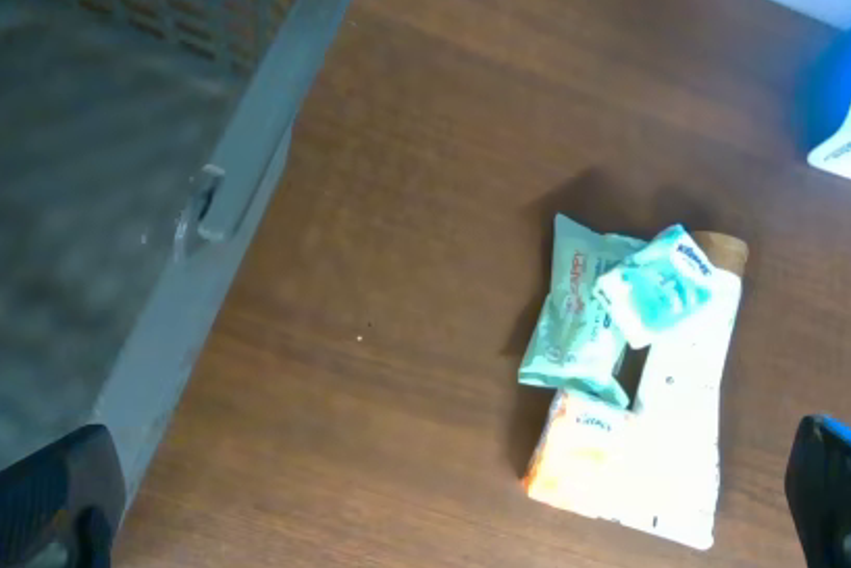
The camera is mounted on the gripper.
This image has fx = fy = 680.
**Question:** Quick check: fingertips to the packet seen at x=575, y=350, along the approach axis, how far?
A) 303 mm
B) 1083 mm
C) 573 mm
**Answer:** A) 303 mm

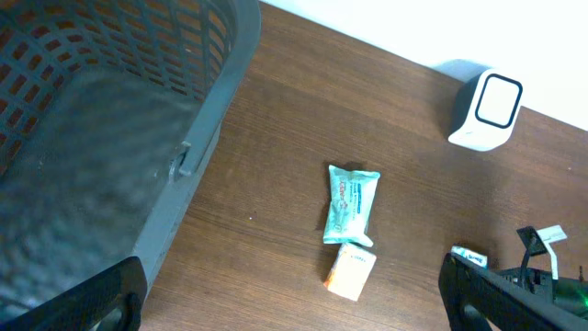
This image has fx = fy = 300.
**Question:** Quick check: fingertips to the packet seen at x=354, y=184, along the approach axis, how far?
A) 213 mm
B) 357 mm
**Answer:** B) 357 mm

